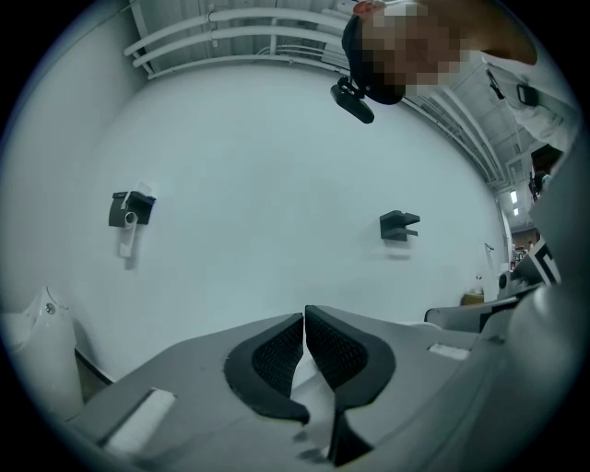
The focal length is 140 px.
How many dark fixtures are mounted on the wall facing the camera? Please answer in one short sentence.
There are two dark fixtures mounted on the wall.
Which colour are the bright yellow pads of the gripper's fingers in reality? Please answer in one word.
Black
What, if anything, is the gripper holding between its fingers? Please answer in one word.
Nothing
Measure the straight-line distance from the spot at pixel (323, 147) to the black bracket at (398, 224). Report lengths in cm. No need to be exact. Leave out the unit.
48
